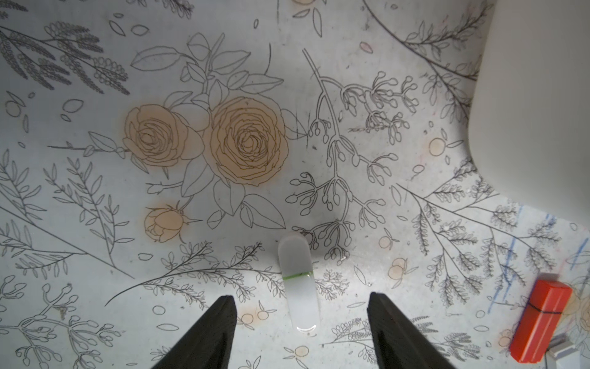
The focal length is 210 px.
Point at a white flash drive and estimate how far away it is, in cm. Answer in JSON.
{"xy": [298, 279], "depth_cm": 11.1}
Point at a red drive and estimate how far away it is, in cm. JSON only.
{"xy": [533, 335], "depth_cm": 13.3}
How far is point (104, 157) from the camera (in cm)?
9.3
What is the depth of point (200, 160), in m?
0.097
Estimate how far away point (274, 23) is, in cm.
8.7
